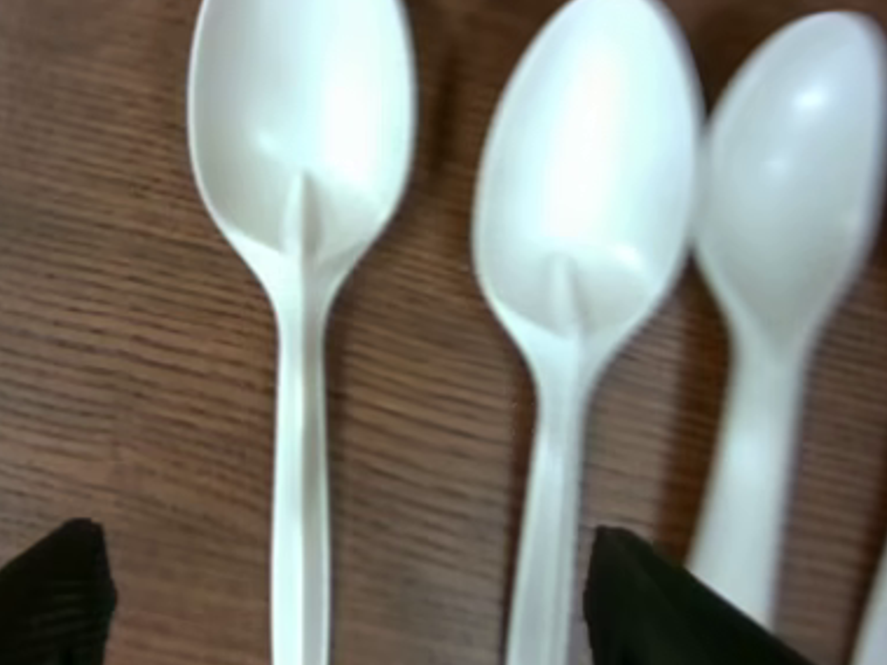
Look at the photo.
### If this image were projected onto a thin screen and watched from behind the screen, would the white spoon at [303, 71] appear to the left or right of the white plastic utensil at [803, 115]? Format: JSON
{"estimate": "right"}

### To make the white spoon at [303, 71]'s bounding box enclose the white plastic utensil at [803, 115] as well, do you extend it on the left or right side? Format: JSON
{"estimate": "right"}

